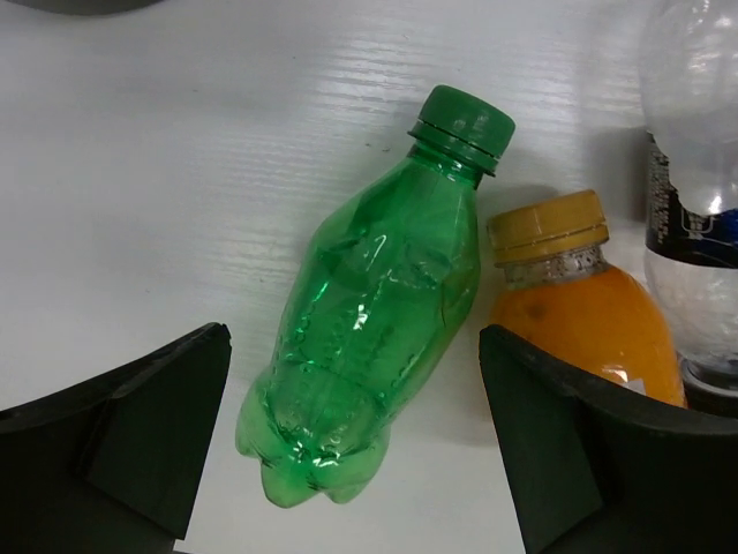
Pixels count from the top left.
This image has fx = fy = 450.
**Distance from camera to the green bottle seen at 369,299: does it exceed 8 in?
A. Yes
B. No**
B

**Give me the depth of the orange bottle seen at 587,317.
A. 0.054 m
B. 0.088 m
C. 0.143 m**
C

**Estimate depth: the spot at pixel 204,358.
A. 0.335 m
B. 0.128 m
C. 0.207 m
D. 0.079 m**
B

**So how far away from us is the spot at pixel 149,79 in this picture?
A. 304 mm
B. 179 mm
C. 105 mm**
B

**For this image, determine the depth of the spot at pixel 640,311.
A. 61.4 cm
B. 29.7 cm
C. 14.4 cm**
C

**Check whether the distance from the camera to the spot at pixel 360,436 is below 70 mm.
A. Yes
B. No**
B

